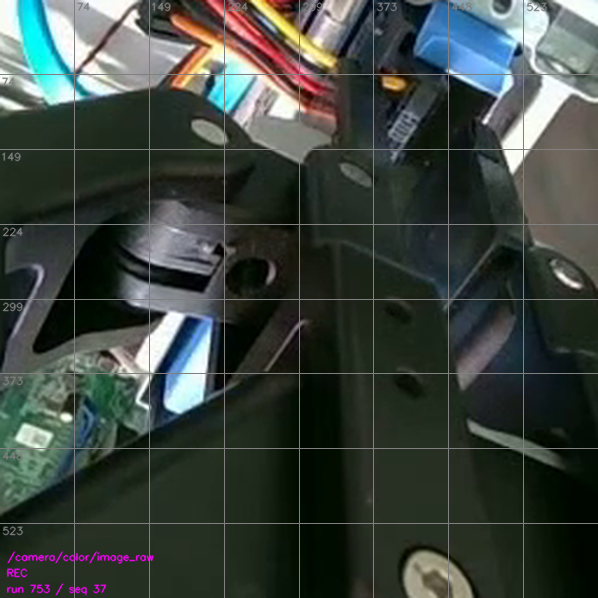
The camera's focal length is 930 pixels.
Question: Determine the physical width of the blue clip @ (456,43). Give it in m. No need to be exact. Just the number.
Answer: 0.01

